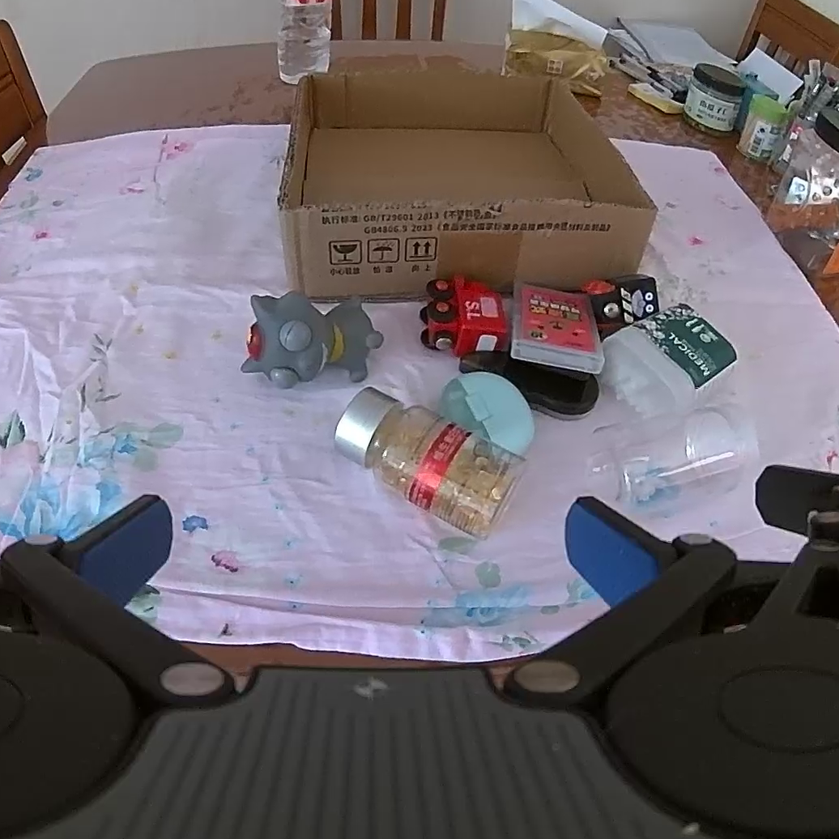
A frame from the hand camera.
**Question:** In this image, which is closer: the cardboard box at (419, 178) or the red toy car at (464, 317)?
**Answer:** The red toy car.

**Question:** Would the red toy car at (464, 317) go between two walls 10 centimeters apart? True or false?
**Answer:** True.

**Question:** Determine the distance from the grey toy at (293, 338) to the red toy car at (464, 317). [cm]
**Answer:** Roughly 10.7 centimeters.

